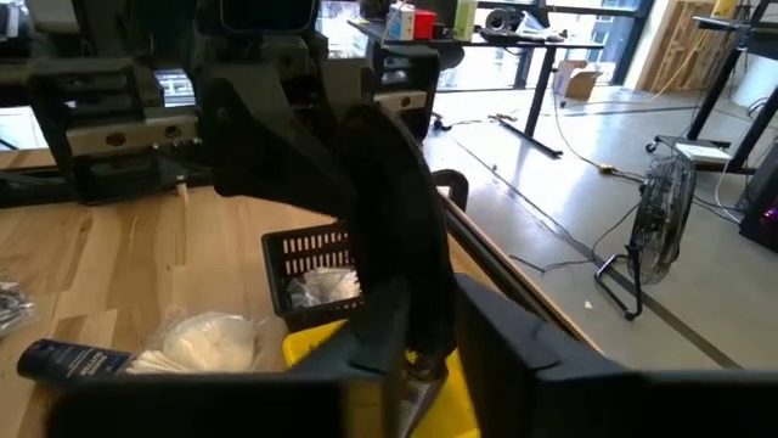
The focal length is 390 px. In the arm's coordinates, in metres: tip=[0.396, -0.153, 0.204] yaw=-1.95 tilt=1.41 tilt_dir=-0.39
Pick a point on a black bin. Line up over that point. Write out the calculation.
Black bin: pixel (300, 250)
Spot straight below the gripper: (434, 285)
Error right in the picture ≈ -0.098 m
Error up in the picture ≈ 0.248 m
Picture right, in the arm's axes = (cos(yaw), sin(yaw)) = (cos(-1.95), sin(-1.95)) = (-0.370, -0.929)
Picture up, in the arm's axes = (-sin(yaw), cos(yaw)) = (0.929, -0.370)
Move = error right × picture right + error up × picture up = -0.098 × (-0.370, -0.929) + 0.248 × (0.929, -0.370) = (0.267, -0.001) m
New position = tip + move = (0.396, -0.153) + (0.267, -0.001) = (0.663, -0.154) m
Length of the move = √(0.267² + (-0.001)²) = 0.267 m
Lined up to begin with (within 0.02 m)? 0.267 ≥ 0.02, so no
